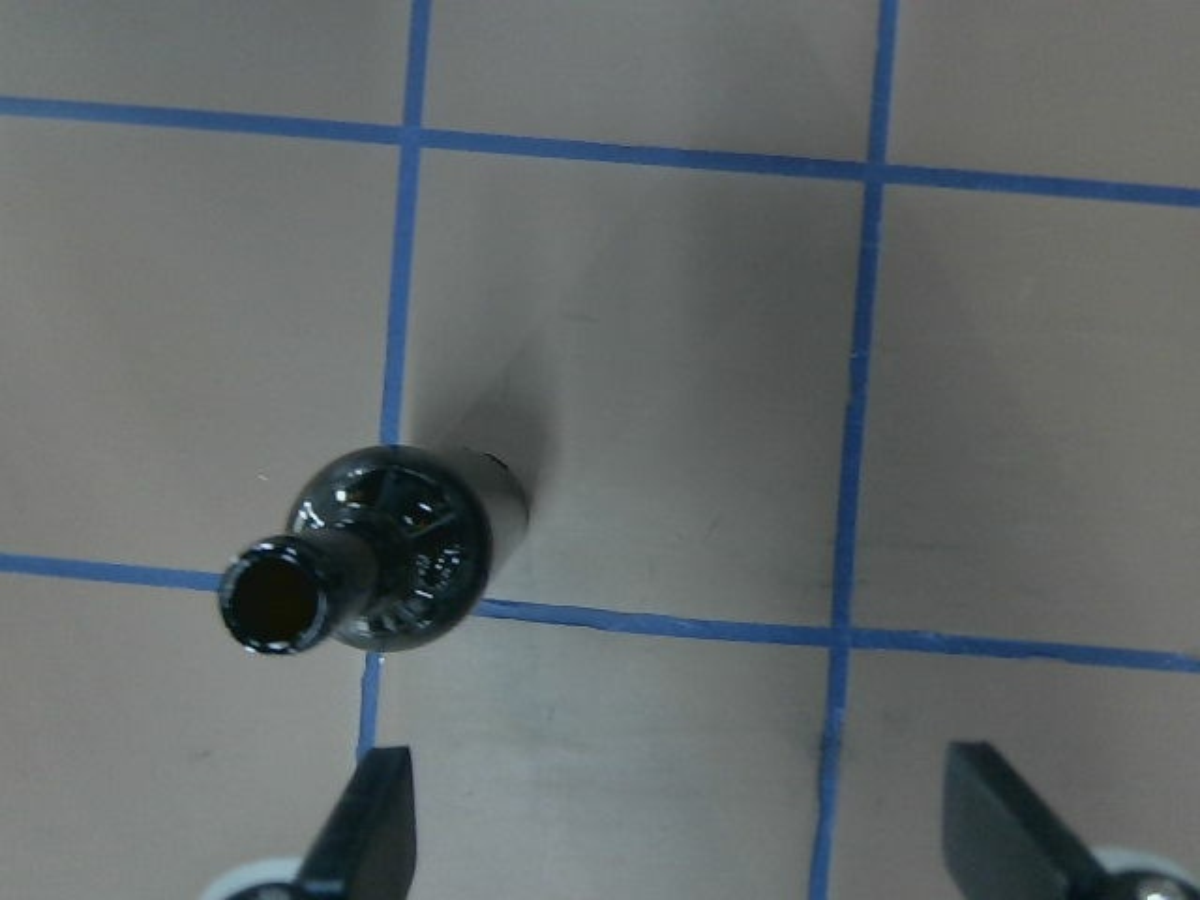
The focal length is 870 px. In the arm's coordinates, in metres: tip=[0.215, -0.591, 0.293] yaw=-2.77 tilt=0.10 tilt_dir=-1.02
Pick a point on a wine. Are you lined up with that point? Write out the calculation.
Wine: at (405, 542)
Going straight down, the gripper lands at: (640, 558)
Offset right in the image ≈ -0.078 m
Offset up in the image ≈ 0.029 m
Image right, in the arm's axes = (cos(yaw), sin(yaw)) = (cos(-2.77), sin(-2.77)) = (-0.932, -0.363)
Image up, in the arm's axes = (-sin(yaw), cos(yaw)) = (0.363, -0.932)
Move = offset right · image right + offset up · image up = -0.078 · (-0.932, -0.363) + 0.029 · (0.363, -0.932) = (0.083, 0.001) m
Goal = tip + move = (0.215, -0.591) + (0.083, 0.001) = (0.298, -0.590) m
Length of the move = √(0.083² + 0.001²) = 0.083 m
Lined up (within 0.02 m)? 0.083 ≥ 0.02, so no
